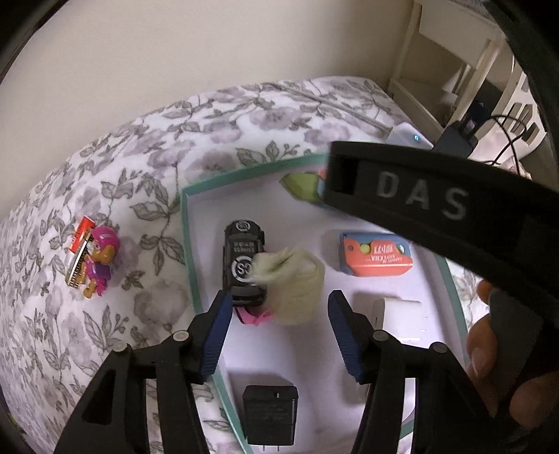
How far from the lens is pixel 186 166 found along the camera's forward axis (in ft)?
0.783

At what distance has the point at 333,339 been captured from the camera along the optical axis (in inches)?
6.59

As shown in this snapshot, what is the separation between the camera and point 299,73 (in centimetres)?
33.5

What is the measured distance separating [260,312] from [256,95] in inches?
12.84

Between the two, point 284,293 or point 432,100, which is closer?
point 284,293

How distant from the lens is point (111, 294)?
181mm

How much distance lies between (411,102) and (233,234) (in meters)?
0.464

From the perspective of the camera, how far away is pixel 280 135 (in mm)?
258

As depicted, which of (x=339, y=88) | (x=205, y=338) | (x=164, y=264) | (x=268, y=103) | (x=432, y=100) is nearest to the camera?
(x=205, y=338)

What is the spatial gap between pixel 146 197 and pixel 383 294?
0.931 feet

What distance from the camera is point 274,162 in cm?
20.4

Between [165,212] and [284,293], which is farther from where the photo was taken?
[165,212]

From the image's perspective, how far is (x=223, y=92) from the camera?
0.997ft

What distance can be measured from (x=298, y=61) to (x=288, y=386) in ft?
1.631

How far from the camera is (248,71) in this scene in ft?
1.012

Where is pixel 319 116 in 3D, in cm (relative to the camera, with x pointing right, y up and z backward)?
(5.9, 17.9, -27.3)

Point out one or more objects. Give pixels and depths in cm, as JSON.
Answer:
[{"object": "black toy car", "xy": [243, 260], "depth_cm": 14.9}, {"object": "grey floral bedspread", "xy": [140, 157], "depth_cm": 24.9}, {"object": "black plug adapter", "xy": [271, 417], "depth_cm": 11.9}, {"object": "shallow teal-rimmed box lid", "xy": [187, 244], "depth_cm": 17.5}, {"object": "white plug adapter", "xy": [402, 316], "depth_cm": 14.7}]

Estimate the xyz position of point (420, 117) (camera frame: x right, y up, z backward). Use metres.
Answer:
(0.294, 0.253, -0.318)
